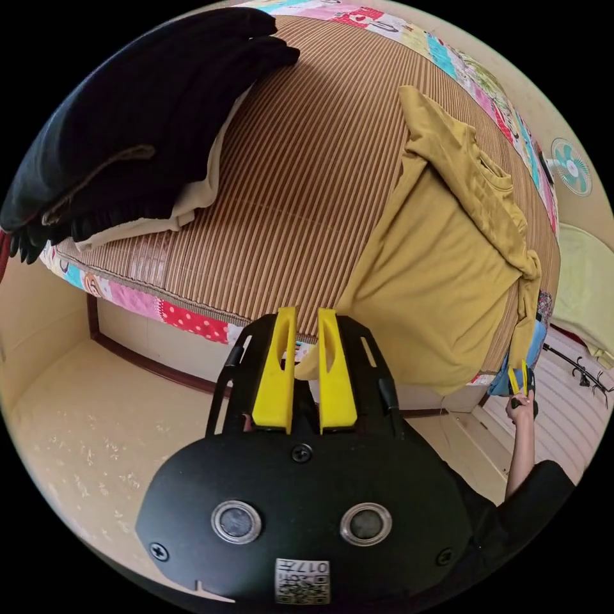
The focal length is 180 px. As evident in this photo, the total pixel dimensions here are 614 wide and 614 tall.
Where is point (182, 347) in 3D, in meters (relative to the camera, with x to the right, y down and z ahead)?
(-0.945, 0.255, 1.133)

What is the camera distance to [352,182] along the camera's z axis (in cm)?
25.6

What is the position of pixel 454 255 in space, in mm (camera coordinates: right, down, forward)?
(332, -132, 320)

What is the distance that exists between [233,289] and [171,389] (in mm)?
1396

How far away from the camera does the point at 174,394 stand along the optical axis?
105.7cm

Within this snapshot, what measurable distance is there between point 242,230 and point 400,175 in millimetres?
311

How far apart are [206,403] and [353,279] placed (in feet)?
4.610

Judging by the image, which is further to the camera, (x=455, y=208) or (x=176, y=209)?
(x=455, y=208)

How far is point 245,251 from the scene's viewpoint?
0.266 metres

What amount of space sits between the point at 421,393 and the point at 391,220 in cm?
185.8

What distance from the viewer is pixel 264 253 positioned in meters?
0.271

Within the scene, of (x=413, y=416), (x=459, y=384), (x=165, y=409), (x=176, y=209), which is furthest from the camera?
(x=413, y=416)

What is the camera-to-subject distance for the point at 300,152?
23.0 centimetres

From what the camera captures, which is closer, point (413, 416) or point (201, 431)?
point (201, 431)

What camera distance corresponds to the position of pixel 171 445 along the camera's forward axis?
71.1 centimetres

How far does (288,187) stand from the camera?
248 millimetres

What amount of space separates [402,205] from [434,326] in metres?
0.268

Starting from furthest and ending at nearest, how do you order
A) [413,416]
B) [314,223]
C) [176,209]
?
[413,416] → [314,223] → [176,209]

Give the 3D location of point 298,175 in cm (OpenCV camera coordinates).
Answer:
(-1.8, -22.5, 24.3)

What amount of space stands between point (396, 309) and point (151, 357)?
1754mm

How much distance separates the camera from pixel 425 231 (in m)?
0.289

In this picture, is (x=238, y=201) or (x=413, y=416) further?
(x=413, y=416)

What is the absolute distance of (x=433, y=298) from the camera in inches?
13.29
